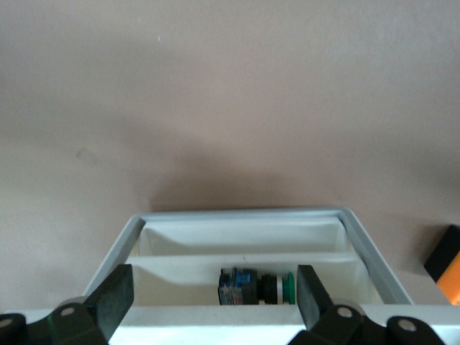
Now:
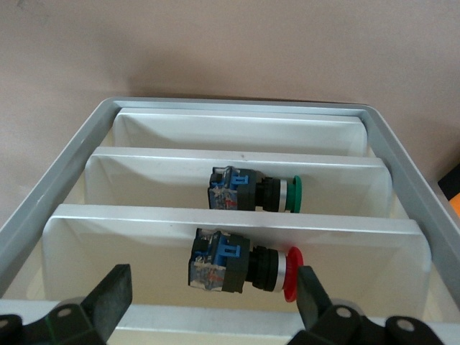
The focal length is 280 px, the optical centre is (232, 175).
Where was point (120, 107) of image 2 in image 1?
[145, 221]
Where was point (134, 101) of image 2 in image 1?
[156, 216]
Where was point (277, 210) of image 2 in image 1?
[276, 302]
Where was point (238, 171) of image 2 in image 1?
[242, 271]
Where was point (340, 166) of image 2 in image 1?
[323, 261]
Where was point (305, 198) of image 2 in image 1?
hidden
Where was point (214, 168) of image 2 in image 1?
[222, 270]
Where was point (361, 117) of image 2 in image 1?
[340, 217]
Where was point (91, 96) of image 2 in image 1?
[121, 213]
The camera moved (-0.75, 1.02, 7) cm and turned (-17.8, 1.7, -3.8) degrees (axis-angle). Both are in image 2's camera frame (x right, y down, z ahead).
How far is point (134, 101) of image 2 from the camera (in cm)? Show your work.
Match in image 1: (156, 216)
Lens distortion: small
With the camera's turn undone = (156, 216) rotated by (17.8, -1.7, 3.8) degrees = (147, 123)
Disparity in y = 123 - 101 = 22 px
Pixels from centre = 123 - 175 = -52 px
Depth = (focal length · move down - pixels from centre · move ahead) / disparity = (280 · 1.02 - (-52) · 7) / 22 = (285.6 - (-364)) / 22 = 649.6 / 22 = 29.5 cm
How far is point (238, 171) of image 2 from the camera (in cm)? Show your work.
Match in image 1: (242, 271)
Lens distortion: small
With the camera's turn undone = (242, 271) rotated by (17.8, -1.7, 3.8) degrees = (230, 181)
Disparity in y = 181 - 171 = 10 px
Pixels from centre = 181 - 175 = 6 px
Depth = (focal length · move down - pixels from centre · move ahead) / disparity = (280 · 1.02 - 6 · 7) / 10 = (285.6 - 42) / 10 = 243.6 / 10 = 24.4 cm
